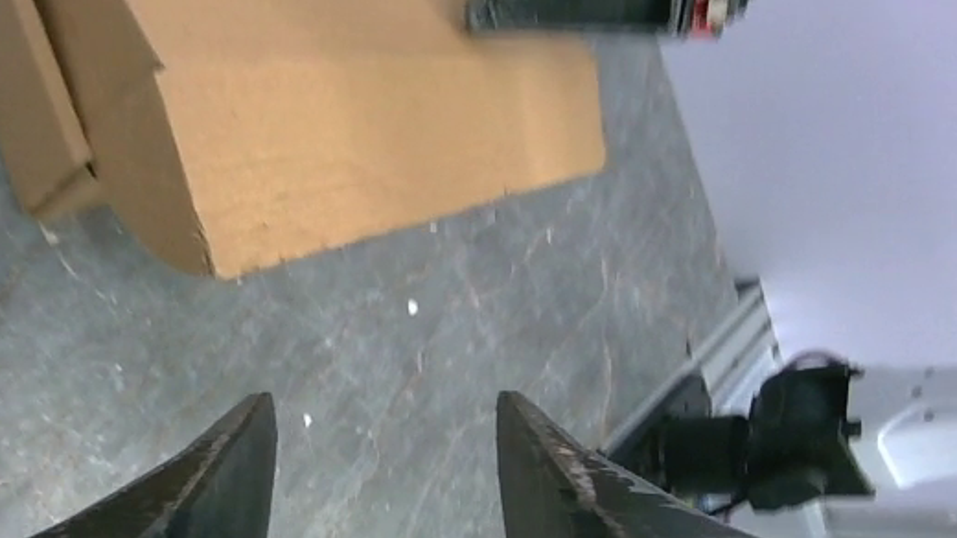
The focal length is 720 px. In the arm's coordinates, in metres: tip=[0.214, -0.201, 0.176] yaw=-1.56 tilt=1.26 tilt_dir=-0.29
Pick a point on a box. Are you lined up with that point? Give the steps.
Box: pixel (232, 59)
Spot straight below the gripper: (79, 454)
Gap right in the image ≈ -0.008 m (as if seen from straight overhead; perspective puts the point's pixel right of the landing spot)
Gap up in the image ≈ 0.106 m
Image right, in the arm's axes = (cos(yaw), sin(yaw)) = (cos(-1.56), sin(-1.56)) = (0.011, -1.000)
Image up, in the arm's axes = (-sin(yaw), cos(yaw)) = (1.000, 0.011)
Move = gap right × image right + gap up × image up = -0.008 × (0.011, -1.000) + 0.106 × (1.000, 0.011) = (0.106, 0.009) m
New position = tip + move = (0.214, -0.201) + (0.106, 0.009) = (0.320, -0.192) m
Length of the move = √(0.106² + 0.009²) = 0.106 m
Lined up (within 0.02 m)? 0.106 ≥ 0.02, so no
